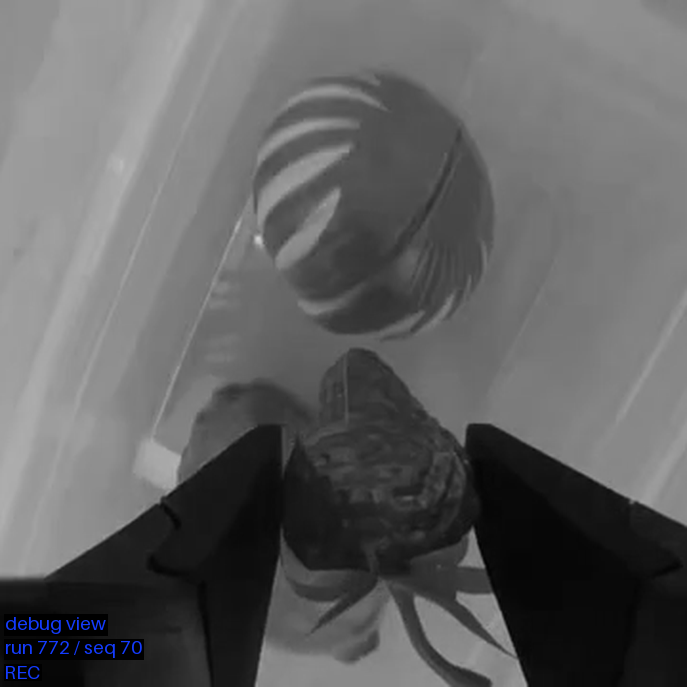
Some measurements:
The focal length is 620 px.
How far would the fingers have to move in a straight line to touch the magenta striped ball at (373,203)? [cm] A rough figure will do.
Approximately 5 centimetres.
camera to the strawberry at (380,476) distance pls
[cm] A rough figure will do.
Approximately 9 centimetres.
